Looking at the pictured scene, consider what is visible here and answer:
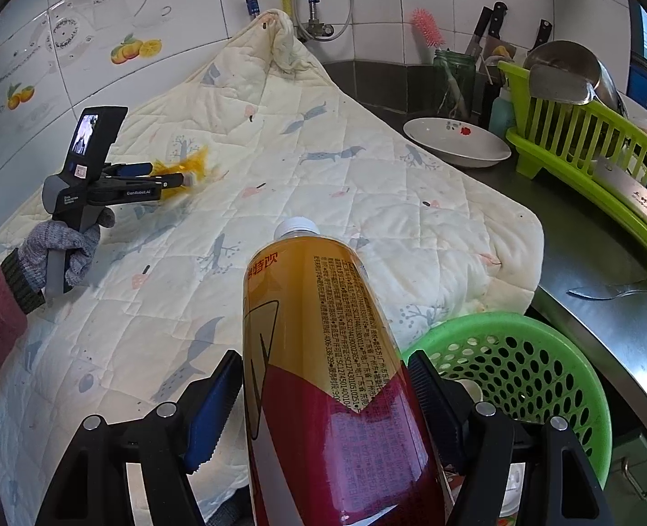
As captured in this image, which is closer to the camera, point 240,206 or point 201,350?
point 201,350

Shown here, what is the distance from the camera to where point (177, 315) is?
222mm

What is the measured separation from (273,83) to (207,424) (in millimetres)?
501

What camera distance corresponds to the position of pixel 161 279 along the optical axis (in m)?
0.26

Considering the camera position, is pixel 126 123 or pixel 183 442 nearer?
pixel 183 442

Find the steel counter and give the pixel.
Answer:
(597, 254)

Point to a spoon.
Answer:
(610, 290)

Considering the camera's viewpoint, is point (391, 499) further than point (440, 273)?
No

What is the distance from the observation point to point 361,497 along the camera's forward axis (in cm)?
5.3

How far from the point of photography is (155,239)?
1.001 feet

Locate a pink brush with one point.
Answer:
(428,29)

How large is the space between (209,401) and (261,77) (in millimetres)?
476

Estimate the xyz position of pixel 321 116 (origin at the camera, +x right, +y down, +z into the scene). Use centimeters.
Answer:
(-0.4, -24.1, 41.4)

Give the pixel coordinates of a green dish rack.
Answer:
(597, 154)

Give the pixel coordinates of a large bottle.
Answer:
[320,328]

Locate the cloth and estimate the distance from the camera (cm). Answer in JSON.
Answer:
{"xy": [347, 191], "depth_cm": 31.9}

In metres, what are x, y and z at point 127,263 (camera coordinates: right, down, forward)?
(-0.240, -0.003, 0.282)

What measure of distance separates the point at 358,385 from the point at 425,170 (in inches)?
12.59

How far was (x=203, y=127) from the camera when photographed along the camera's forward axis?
1.280 ft

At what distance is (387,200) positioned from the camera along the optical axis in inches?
11.80

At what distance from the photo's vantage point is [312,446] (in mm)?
65

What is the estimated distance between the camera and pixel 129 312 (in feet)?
0.76

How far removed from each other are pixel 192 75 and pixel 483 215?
20.48 inches
